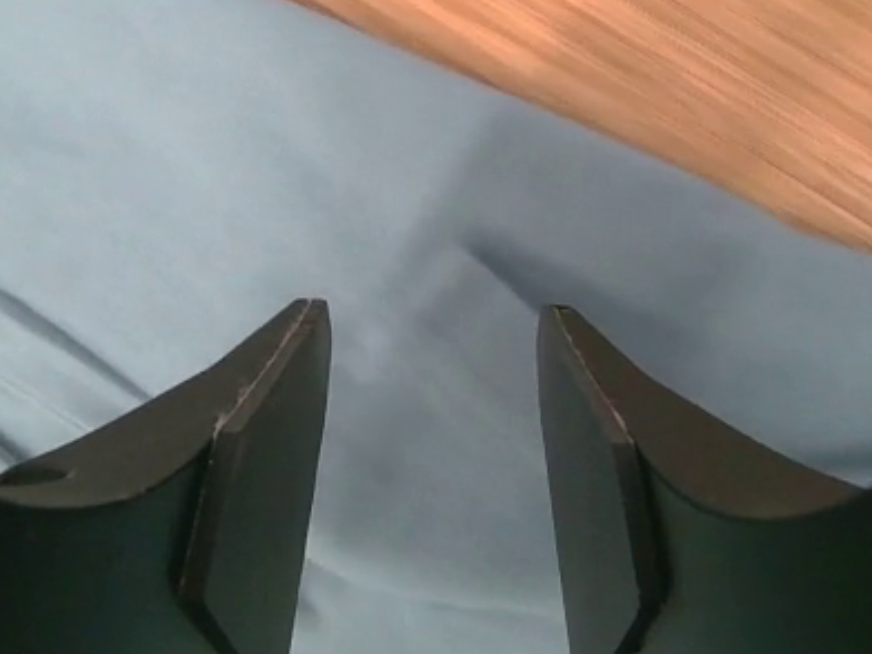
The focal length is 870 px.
Any cloth in view?
yes
